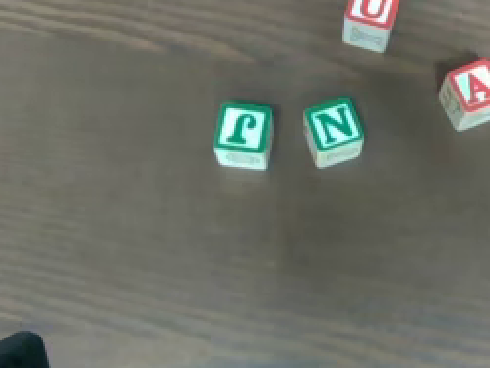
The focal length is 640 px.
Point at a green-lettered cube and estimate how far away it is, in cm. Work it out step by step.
Position in the image: (246, 122)
Edge pixels: (239, 168), (248, 105)
Size in pixels = sqrt((248 - 239)^2 + (168 - 105)^2) = 64 px
True size ≈ 3.8 cm
Depth = focal length * true size / size in pixels = 640 * 3.8 / 64 = 38.0 cm
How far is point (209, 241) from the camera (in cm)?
37.9
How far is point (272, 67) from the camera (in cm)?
42.3
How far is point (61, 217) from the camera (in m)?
0.380
